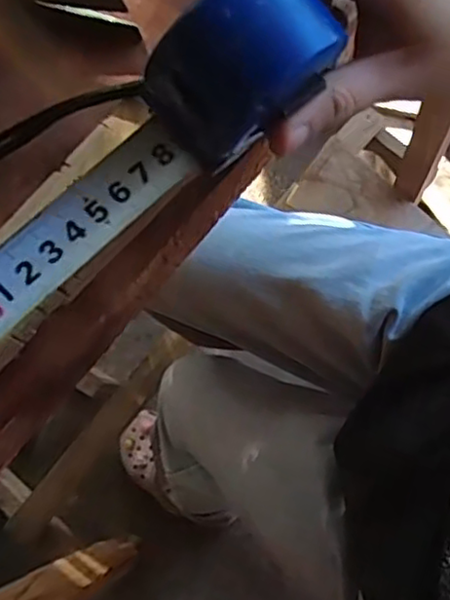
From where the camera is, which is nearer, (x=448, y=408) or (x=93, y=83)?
(x=93, y=83)

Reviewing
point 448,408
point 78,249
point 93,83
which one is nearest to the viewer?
point 78,249

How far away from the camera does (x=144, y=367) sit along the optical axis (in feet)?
3.300

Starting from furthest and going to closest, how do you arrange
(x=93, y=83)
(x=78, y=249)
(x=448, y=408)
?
(x=448, y=408)
(x=93, y=83)
(x=78, y=249)

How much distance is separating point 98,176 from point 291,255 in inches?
11.64

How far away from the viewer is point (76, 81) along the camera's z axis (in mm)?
302

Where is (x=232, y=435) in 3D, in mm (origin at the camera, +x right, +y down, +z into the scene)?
(11, 120, 611)

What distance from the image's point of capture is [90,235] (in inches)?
9.19

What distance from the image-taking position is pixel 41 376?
0.939ft

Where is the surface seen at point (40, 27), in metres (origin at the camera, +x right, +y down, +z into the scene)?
(-0.083, -0.127, 0.312)

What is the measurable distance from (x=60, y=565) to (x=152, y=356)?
305 mm

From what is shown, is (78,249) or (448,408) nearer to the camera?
(78,249)

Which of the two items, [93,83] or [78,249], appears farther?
[93,83]

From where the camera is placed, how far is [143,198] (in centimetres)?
23.4

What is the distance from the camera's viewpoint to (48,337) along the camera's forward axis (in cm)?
28.2

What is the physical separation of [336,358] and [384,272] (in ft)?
0.280

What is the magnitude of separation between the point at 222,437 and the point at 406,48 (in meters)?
0.459

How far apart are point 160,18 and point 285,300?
0.859 feet

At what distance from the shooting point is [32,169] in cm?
29.7

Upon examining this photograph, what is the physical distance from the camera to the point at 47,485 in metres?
1.019

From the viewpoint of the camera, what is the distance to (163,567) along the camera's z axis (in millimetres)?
1111

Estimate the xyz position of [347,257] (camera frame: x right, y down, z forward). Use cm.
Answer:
(9.6, -3.4, 49.8)
